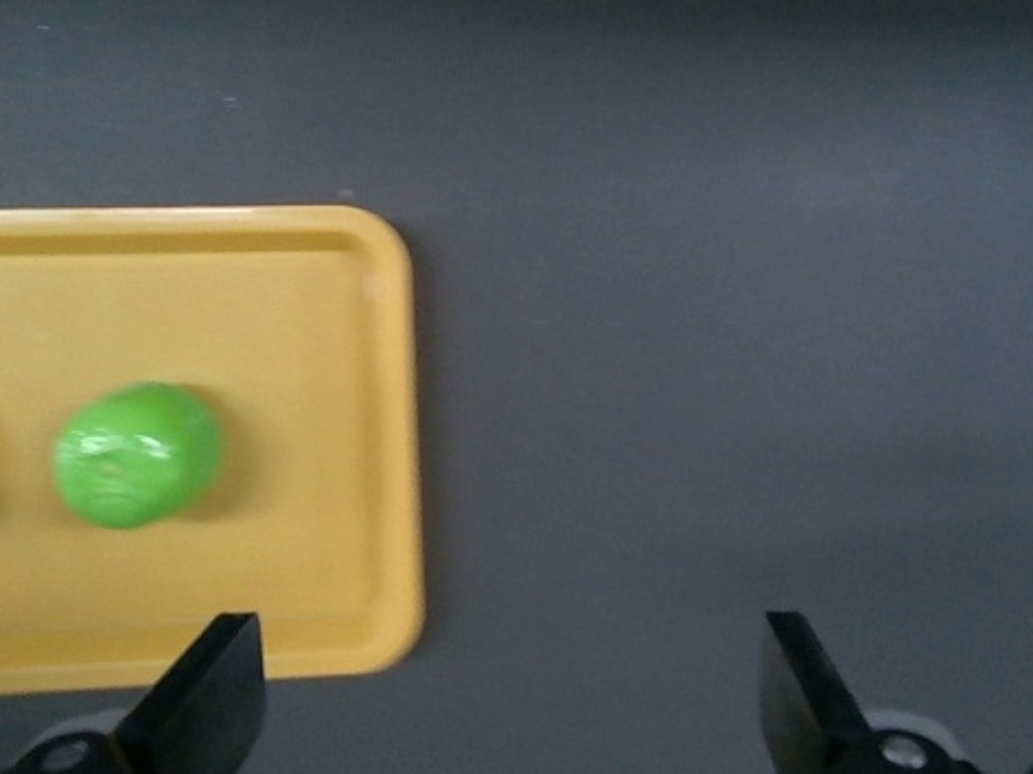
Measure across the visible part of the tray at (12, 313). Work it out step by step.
Physical span ≈ 26.4 cm
Edge pixels: (128, 211), (134, 683)
Span in the image = √((134 - 128)² + (683 - 211)²) = 472 px
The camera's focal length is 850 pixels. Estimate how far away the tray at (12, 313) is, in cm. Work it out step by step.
Distance = focal length × physical span / span in the image = 850 × 26.4 / 472 = 47.5 cm
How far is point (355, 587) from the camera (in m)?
0.503
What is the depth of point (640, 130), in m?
0.495
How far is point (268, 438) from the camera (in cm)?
49.1
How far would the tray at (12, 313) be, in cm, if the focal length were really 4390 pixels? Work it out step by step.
Distance = focal length × physical span / span in the image = 4390 × 26.4 / 472 = 245.5 cm
